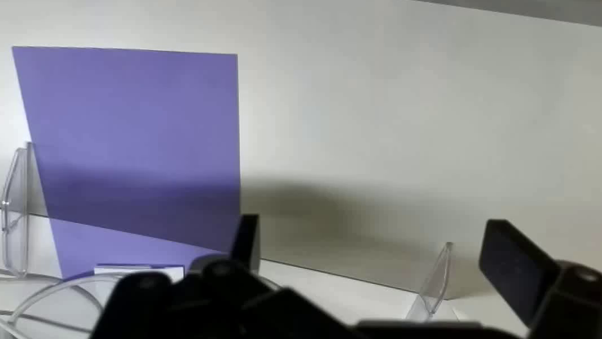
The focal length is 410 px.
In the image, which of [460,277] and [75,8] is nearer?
[75,8]

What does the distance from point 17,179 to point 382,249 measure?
506mm

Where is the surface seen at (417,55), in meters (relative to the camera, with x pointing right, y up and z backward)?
(0.146, 0.143, -0.528)

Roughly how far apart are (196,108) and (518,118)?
0.43 metres

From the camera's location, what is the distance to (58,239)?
22.48 inches

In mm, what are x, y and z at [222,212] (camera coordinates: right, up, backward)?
(-112, -61, -584)

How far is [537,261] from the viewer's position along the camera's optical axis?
0.413 feet

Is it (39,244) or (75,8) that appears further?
(39,244)

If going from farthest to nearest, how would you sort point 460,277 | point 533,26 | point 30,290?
point 460,277 > point 30,290 > point 533,26

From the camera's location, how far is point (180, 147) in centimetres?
54.1

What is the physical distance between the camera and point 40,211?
0.55m

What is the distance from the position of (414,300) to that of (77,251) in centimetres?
52.4

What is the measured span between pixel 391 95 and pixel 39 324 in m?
0.61

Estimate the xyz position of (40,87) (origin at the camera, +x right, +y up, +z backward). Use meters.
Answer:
(-0.309, 0.096, -0.491)

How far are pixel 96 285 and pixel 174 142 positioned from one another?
25.3cm

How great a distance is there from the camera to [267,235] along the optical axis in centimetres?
60.4

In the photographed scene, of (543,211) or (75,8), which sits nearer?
(75,8)

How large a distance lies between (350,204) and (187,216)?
23.2 cm

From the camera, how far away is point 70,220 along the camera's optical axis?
0.56 meters

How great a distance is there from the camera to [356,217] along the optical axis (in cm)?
60.9

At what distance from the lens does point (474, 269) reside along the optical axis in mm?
667

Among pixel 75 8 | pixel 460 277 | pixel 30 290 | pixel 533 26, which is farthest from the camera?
pixel 460 277

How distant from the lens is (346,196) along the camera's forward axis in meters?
0.59
